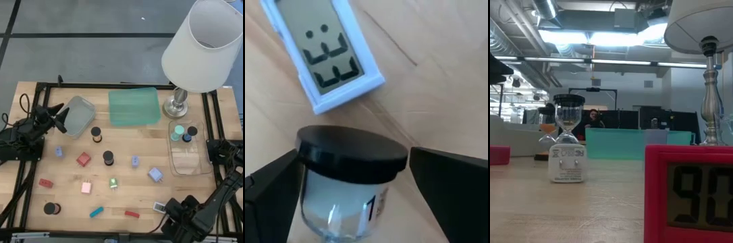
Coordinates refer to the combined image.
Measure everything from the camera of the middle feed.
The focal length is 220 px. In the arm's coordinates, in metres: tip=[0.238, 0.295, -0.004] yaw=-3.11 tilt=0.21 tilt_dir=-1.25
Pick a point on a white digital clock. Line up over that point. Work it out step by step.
White digital clock: pixel (327, 50)
Spot straight below the gripper: (360, 157)
Offset right in the image ~ -0.015 m
Offset up in the image ~ 0.051 m
Image right, in the arm's axes = (cos(yaw), sin(yaw)) = (cos(-3.11), sin(-3.11)) = (-1.000, -0.032)
Image up, in the arm's axes = (-sin(yaw), cos(yaw)) = (0.032, -1.000)
Move = offset right * image right + offset up * image up = -0.015 * (-1.000, -0.032) + 0.051 * (0.032, -1.000) = (0.017, -0.051) m
Goal = tip + move = (0.238, 0.295) + (0.017, -0.051) = (0.255, 0.244) m
Distance to move = sqrt(0.017**2 + (-0.051)**2) = 0.054 m
Lined up before the move (within 0.02 m)? 0.054 >= 0.02, so no
